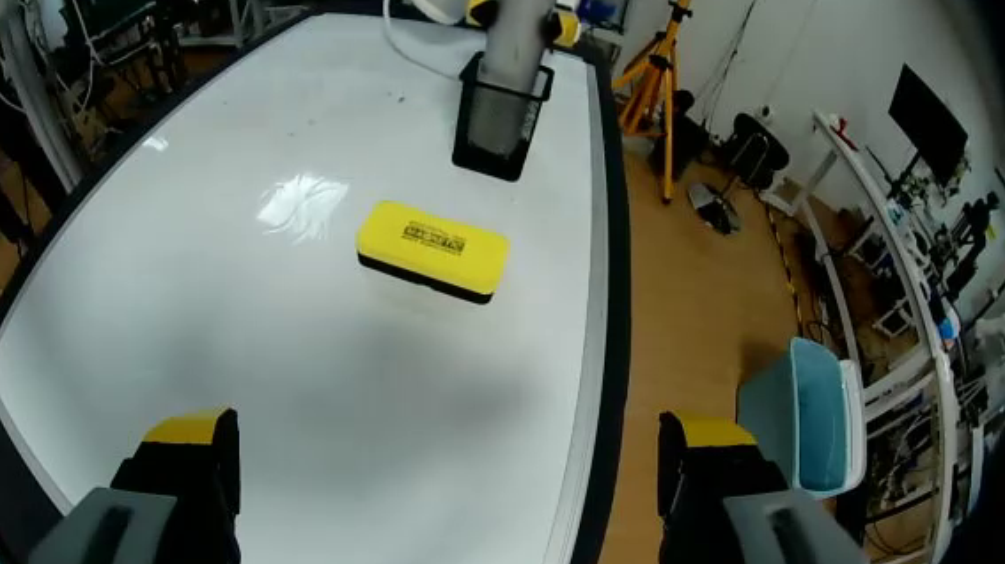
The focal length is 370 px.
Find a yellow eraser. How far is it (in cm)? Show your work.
Location: (452, 256)
Edges: (361, 228), (502, 272)
Size in pixels = √((502 - 361)² + (272 - 228)²) = 148 px
Physical size ≈ 11.0 cm
Depth = focal length × physical size / size in pixels = 370 × 11.0 / 148 = 27.5 cm
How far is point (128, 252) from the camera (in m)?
0.265
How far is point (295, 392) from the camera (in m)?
0.221
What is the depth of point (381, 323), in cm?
25.9
